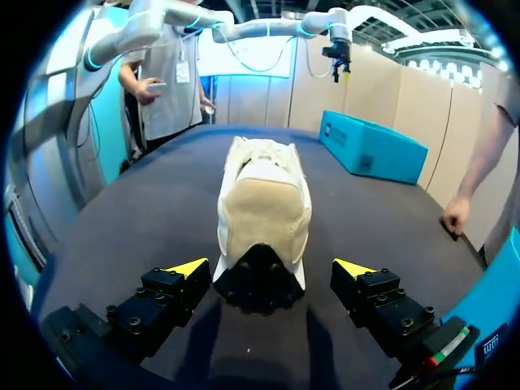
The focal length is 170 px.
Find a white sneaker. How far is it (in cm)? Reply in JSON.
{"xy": [264, 198], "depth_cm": 10.1}
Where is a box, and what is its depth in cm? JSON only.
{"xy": [372, 150], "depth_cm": 39.0}
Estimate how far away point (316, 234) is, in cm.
23.4
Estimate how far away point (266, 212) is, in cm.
10.3
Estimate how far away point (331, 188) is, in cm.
35.2
